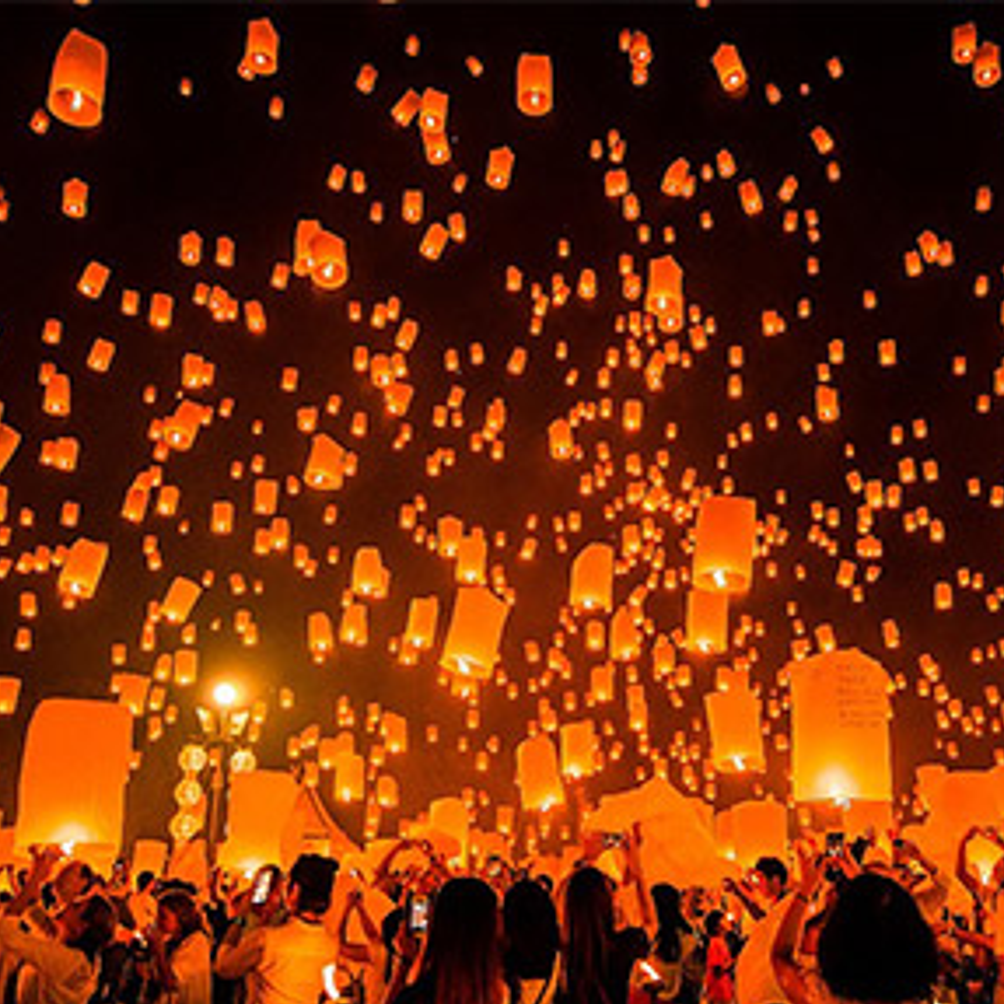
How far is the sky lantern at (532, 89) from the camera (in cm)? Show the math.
Opposite edges: (534, 53), (534, 118)
Real size: about 40.0 cm
Size in pixels = 118 - 53 = 65 px
Focal length: about 1040 px
Distance = focal length * real size / size in pixels = 1040 * 40.0 / 65 = 640.0 cm
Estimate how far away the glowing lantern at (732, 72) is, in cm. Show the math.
Opposite edges: (719, 44), (740, 95)
Real size: about 37.7 cm
Size in pixels = sqrt((740 - 719)^2 + (95 - 44)^2) = 55 px
Distance = focal length * real size / size in pixels = 1040 * 37.7 / 55 = 712.9 cm
